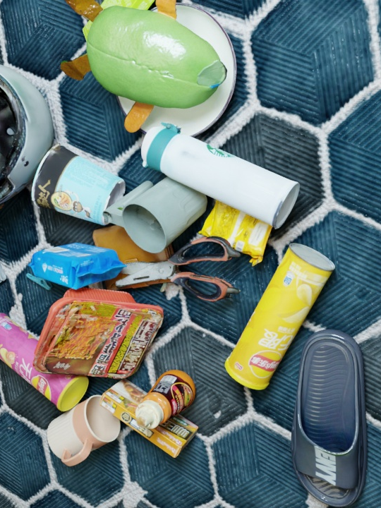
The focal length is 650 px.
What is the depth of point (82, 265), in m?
1.007
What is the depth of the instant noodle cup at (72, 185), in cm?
102.4
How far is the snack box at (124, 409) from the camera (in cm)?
106.3
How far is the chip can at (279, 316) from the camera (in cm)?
93.2
